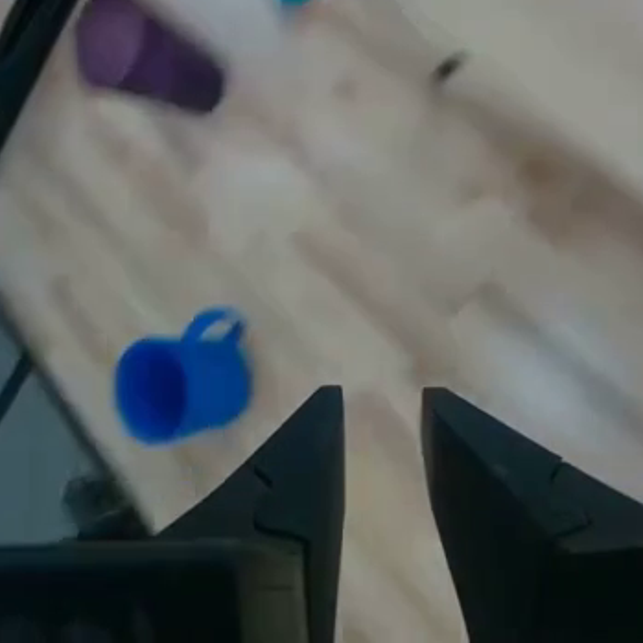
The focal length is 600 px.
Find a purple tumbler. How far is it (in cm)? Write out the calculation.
Position in the image: (140, 59)
Opposite edges: (124, 90), (171, 29)
Apparent size = √((171 − 124)² + (90 − 29)²) = 77 px
True size ≈ 6.3 cm
Depth = focal length × true size ÷ apparent size = 600 × 6.3 ÷ 77 = 49.1 cm
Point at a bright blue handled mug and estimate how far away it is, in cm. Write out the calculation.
Position in the image: (198, 358)
Opposite edges: (117, 398), (243, 359)
Apparent size = √((243 − 117)² + (398 − 359)²) = 132 px
True size ≈ 11.0 cm
Depth = focal length × true size ÷ apparent size = 600 × 11.0 ÷ 132 = 50.0 cm
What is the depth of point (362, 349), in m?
0.49
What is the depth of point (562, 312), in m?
0.42
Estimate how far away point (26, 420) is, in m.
1.94
